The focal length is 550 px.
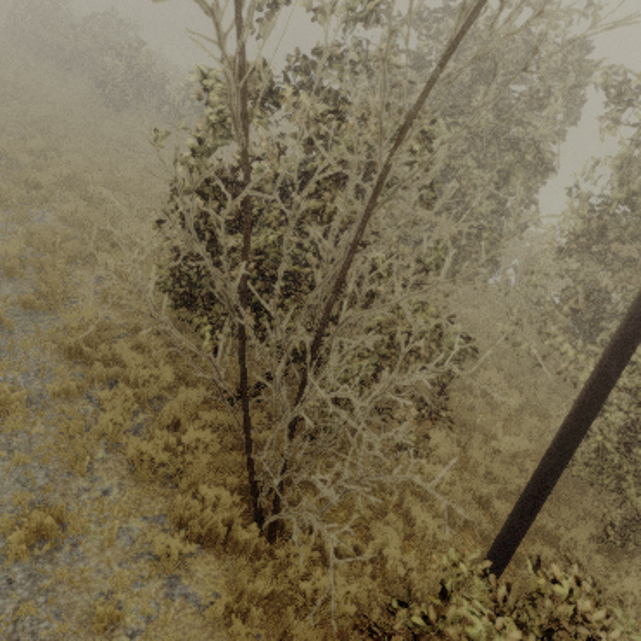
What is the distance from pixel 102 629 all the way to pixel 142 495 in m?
1.75

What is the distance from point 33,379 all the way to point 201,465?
3.36 meters

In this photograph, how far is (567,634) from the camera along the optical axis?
3.92m

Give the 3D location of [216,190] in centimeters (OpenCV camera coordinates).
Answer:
(-131, -166, 737)

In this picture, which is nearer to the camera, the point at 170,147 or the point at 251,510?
the point at 251,510

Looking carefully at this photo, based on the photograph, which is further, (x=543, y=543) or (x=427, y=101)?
(x=427, y=101)

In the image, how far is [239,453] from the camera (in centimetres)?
837

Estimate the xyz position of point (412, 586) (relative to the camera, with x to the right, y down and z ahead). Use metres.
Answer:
(1.14, 3.27, 6.55)

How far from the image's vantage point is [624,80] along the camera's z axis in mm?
8650

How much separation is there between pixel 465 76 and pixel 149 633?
11541 mm

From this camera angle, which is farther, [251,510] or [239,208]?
[239,208]

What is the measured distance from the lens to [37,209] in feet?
47.5

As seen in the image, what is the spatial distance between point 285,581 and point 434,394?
4.53m

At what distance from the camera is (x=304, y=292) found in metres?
8.34

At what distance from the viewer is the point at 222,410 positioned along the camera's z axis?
9.07 meters

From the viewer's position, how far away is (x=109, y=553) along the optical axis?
6.33 meters

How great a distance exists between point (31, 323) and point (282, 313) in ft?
16.1

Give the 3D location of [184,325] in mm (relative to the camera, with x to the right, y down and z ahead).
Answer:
(-2552, 130, 10792)

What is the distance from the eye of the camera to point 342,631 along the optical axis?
6.13 m

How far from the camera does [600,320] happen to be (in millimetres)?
10195

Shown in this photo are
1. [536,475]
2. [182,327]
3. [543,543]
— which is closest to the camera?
[536,475]

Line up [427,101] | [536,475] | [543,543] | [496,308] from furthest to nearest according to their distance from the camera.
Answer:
[496,308] > [427,101] > [543,543] > [536,475]

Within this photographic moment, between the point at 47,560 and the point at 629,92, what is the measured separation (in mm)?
10405
